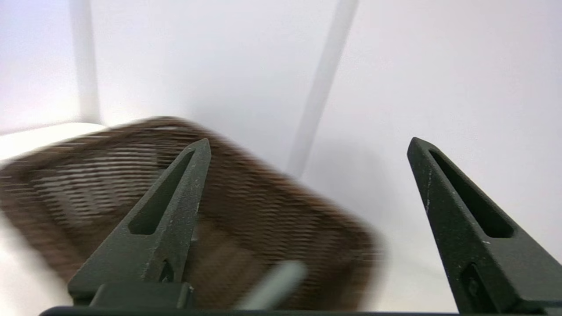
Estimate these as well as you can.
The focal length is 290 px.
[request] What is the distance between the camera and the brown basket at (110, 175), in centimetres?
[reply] About 34.4 centimetres
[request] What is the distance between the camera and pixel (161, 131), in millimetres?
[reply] About 368 millimetres
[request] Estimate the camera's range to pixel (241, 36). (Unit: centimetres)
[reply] About 28.4 centimetres
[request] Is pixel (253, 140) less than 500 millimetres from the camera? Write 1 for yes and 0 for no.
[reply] 1
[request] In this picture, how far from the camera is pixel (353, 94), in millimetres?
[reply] About 251 millimetres
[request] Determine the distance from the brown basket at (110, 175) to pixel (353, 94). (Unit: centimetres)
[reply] About 29.6 centimetres
